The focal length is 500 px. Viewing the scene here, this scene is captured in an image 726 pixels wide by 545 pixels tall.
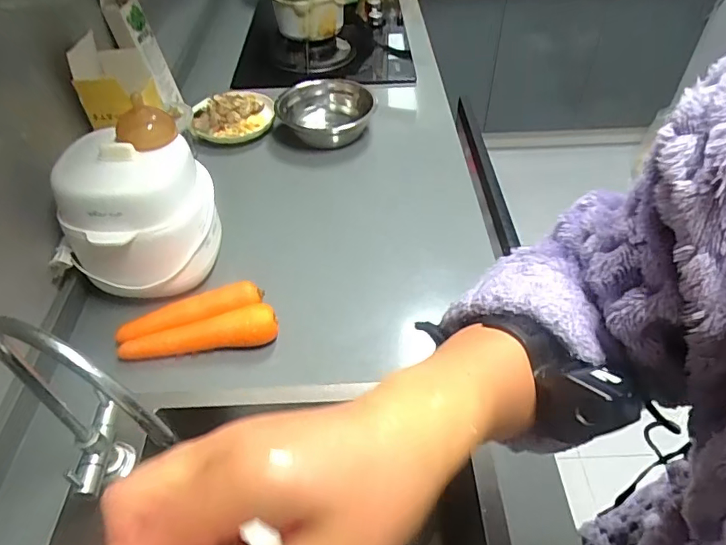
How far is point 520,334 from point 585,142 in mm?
2626

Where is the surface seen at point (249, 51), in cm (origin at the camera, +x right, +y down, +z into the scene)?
(-28.0, -54.6, 124.2)

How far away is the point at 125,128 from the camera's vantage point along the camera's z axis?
655mm

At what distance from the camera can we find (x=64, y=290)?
0.689 metres

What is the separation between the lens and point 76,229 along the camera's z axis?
0.628 meters

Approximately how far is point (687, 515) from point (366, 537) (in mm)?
200

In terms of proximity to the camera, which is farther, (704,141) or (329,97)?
(329,97)

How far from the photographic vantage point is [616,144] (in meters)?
2.570

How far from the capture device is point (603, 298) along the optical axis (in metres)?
0.288

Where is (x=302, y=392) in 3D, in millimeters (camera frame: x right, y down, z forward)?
(-77, 152, 636)

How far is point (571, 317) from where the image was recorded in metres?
0.286

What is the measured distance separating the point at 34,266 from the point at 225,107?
55.0 cm

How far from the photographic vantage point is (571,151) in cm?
259.1

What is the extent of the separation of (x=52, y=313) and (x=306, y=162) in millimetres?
511

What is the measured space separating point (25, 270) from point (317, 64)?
885mm

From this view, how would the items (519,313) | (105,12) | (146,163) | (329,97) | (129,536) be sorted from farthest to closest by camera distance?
(329,97) → (105,12) → (146,163) → (519,313) → (129,536)

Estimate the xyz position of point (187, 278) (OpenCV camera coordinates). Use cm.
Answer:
(-24.9, 0.9, 71.5)

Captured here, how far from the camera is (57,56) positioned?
701 mm

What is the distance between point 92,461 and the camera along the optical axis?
1.685 ft

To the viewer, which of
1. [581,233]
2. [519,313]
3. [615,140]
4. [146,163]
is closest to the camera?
[519,313]

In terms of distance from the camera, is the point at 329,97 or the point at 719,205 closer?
the point at 719,205

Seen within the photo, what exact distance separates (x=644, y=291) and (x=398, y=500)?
0.171 meters

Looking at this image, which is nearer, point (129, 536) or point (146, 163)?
point (129, 536)
